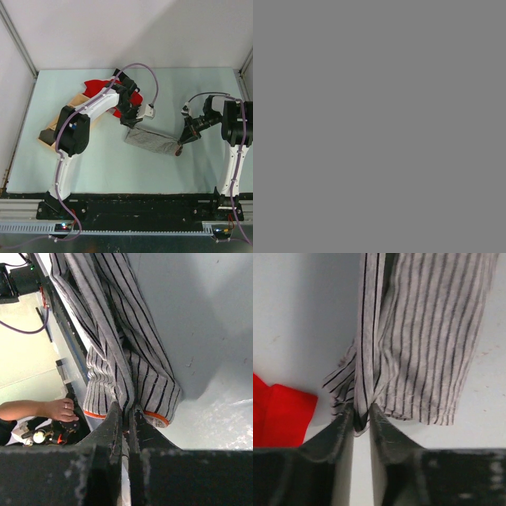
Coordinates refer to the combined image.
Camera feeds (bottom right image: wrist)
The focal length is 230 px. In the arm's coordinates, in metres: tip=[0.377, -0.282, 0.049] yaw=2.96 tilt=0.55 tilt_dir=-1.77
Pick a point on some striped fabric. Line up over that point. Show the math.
Striped fabric: at (423, 332)
Where the gripper would land: (361, 408)
Gap right in the image ≈ 0.041 m
Gap up in the image ≈ 0.048 m
Image right, in the arm's axes = (cos(yaw), sin(yaw)) = (cos(2.96), sin(2.96)) = (-0.984, 0.181)
Image up, in the arm's axes = (-sin(yaw), cos(yaw)) = (-0.181, -0.984)
Move = gap right × image right + gap up × image up = 0.041 × (-0.984, 0.181) + 0.048 × (-0.181, -0.984) = (-0.049, -0.040) m
New position = tip + move = (0.377, -0.282) + (-0.049, -0.040) = (0.328, -0.322) m
Length of the move = √((-0.049)² + (-0.040)²) = 0.063 m
Lined up already (within 0.02 m)? 0.063 ≥ 0.02, so no
